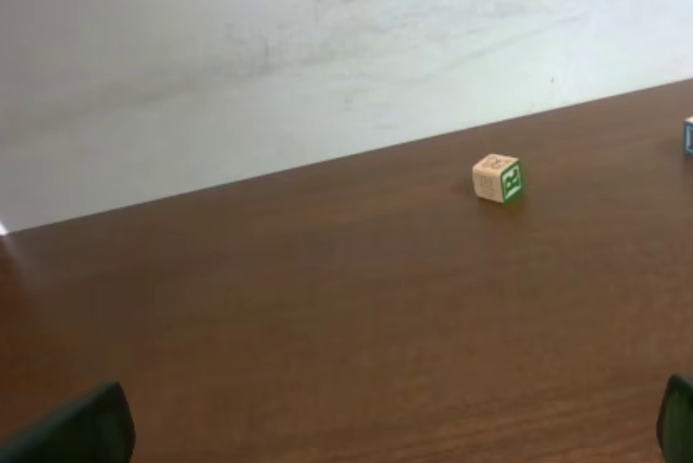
Compute the lateral displacement of the yellow-faced cube at <499, 168> from the center of the fingertips. Use cm. Return JSON. Count right as positive. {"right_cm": 8.4}
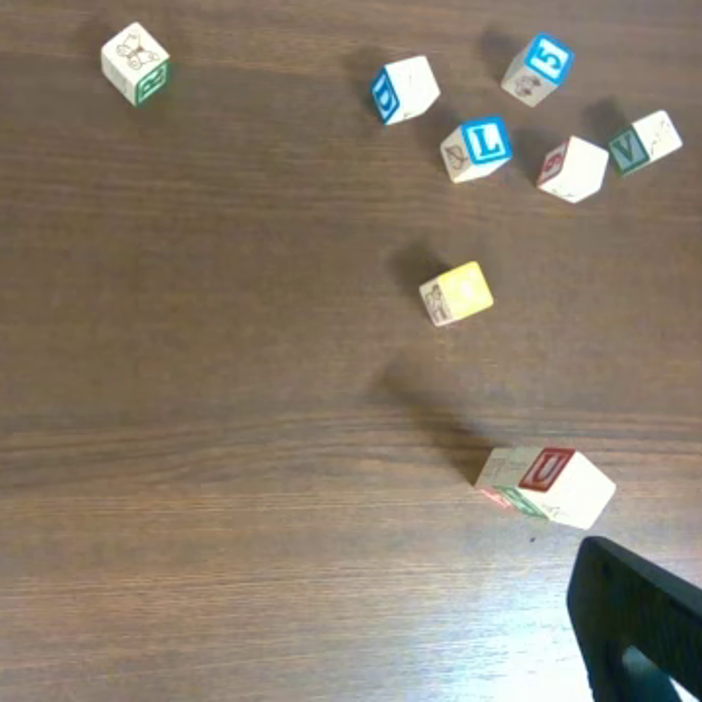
Compute the lateral displacement of the yellow-faced cube at <455, 293> from the center of the fingertips. Use cm. Return JSON. Positive means right. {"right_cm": 12.2}
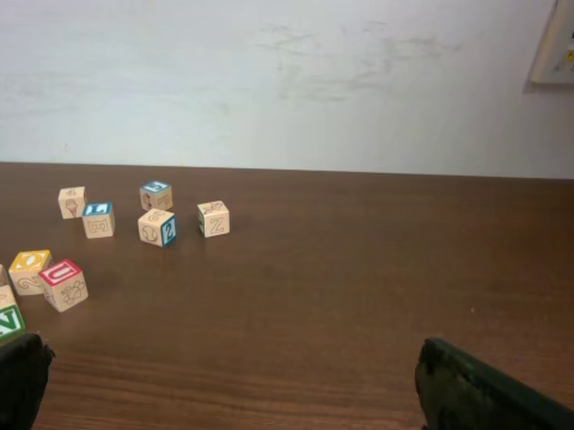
Compute the lateral displacement of the yellow-faced cube at <32, 260> from the center of the fingertips. Use cm. Return JSON. Use signs: + is right. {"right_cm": -18.8}
